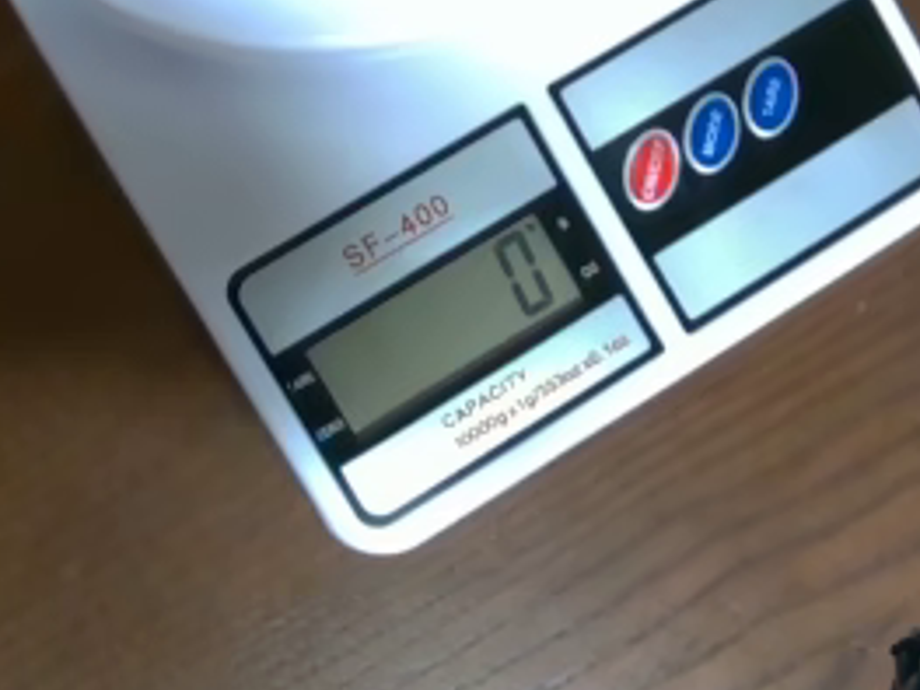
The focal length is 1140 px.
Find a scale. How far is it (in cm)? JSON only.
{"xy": [508, 148], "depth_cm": 21.7}
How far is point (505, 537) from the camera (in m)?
0.230
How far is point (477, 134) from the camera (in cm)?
21.6
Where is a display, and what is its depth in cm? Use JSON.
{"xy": [501, 292], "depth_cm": 21.7}
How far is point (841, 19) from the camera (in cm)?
22.4
